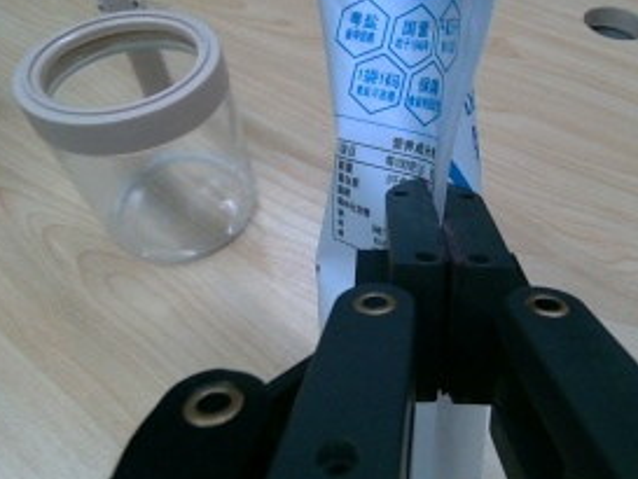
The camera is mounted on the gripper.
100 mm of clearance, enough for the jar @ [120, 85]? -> yes
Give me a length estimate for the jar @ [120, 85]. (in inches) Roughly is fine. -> about 4 in
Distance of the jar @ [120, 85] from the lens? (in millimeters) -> about 236 mm
